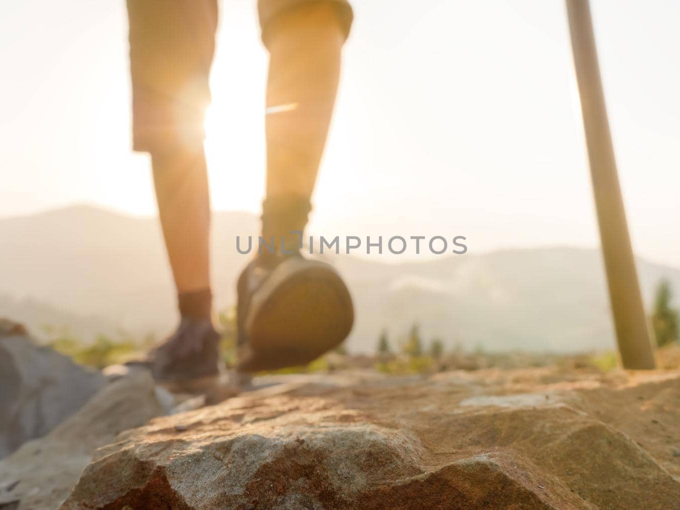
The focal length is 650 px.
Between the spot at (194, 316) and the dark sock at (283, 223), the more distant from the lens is the spot at (194, 316).
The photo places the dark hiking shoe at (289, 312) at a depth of 29.7 inches.
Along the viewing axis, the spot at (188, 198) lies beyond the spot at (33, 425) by 4.9 inches.
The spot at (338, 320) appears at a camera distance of 31.0 inches.
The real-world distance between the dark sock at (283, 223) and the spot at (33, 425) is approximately 14.9 inches.
